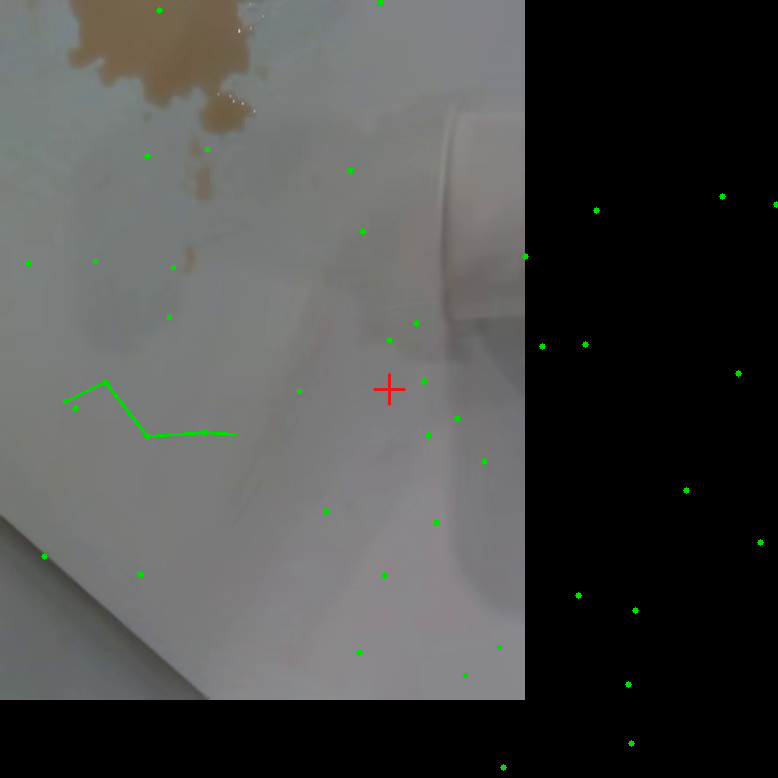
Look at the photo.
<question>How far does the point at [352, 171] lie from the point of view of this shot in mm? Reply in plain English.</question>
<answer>Measured from the camera, the point at [352, 171] is 290 mm away.</answer>
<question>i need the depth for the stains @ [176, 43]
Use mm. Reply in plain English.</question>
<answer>In this image, the depth of the stains @ [176, 43] is roughly 318 mm.</answer>
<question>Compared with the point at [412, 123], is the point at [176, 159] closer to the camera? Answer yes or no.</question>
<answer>No.</answer>
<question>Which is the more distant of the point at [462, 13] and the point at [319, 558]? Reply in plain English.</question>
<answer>Out of the point at [462, 13] and the point at [319, 558], the one further from the camera is the point at [319, 558].</answer>
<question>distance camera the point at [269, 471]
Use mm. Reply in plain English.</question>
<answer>Looking through the camera, the point at [269, 471] is about 323 mm away.</answer>
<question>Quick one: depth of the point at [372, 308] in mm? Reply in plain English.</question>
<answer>The point at [372, 308] appears at a camera distance of 293 mm.</answer>
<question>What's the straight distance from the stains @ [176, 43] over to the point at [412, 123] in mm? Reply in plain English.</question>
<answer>The point at [412, 123] lies at a distance from the stains @ [176, 43] of about 122 mm.</answer>
